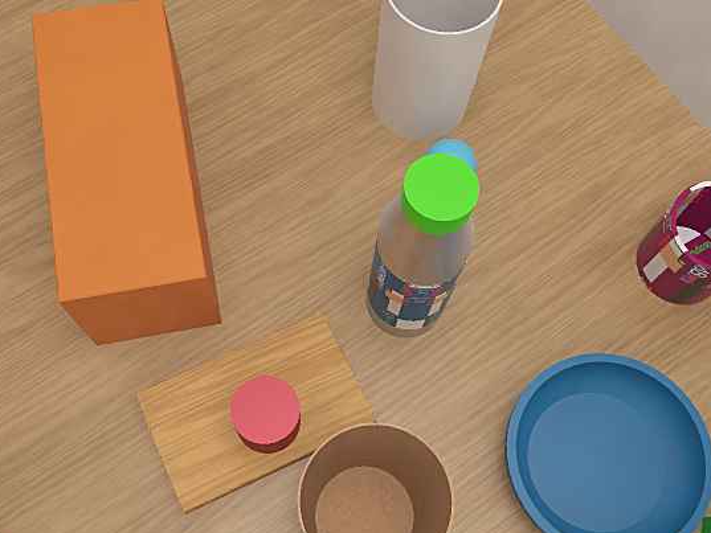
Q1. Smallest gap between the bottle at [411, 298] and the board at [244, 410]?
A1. roughly 24 millimetres

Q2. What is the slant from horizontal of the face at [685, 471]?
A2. roughly 54 degrees

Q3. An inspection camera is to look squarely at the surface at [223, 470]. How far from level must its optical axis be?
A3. roughly 90 degrees

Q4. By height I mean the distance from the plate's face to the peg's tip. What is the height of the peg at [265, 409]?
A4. roughly 28 millimetres

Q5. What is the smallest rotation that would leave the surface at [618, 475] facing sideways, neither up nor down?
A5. roughly 90 degrees

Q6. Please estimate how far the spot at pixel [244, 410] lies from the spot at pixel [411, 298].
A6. roughly 95 millimetres

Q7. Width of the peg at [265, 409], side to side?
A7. roughly 33 millimetres

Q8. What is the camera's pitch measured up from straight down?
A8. roughly 23 degrees

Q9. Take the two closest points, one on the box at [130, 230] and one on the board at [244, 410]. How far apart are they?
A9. roughly 19 millimetres

